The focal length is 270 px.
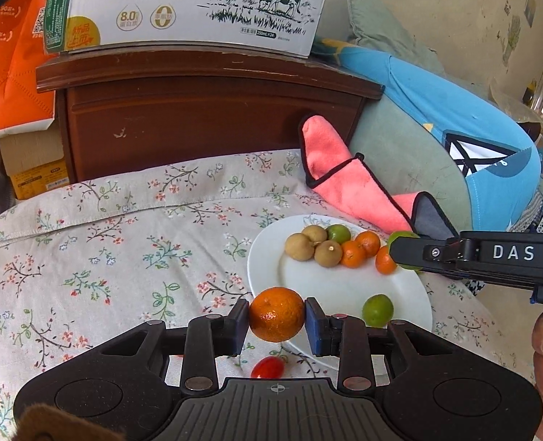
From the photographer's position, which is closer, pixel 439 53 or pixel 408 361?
pixel 408 361

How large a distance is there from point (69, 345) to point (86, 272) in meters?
0.075

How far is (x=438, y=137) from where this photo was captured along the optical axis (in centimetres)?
33.1

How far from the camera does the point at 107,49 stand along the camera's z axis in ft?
0.725

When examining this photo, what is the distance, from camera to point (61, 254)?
21.3 centimetres

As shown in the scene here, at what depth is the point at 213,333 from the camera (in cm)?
9.9

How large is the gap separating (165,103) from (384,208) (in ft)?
1.033

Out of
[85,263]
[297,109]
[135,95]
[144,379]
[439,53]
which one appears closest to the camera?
[144,379]

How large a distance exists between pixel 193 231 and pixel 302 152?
0.202 metres

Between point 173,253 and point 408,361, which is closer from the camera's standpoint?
point 408,361

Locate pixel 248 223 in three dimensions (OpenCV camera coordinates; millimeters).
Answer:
(-26, 3, 312)

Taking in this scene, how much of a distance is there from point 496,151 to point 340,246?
0.844 feet

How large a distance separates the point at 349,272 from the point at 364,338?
20.6 cm

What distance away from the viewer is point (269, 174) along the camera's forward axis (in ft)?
1.210

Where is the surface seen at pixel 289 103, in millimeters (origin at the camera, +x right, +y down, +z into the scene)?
(25, -165, 355)

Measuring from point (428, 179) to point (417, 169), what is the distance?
2.5 cm

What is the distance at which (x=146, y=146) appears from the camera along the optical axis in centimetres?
29.4

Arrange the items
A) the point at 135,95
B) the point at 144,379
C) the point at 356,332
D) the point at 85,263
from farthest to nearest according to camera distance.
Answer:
the point at 135,95 → the point at 85,263 → the point at 356,332 → the point at 144,379

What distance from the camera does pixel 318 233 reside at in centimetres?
28.2

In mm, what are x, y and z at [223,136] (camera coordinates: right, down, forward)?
(-63, -111, 341)

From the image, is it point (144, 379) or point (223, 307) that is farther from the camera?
point (223, 307)

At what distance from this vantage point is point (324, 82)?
337 mm

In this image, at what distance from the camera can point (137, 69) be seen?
0.216m
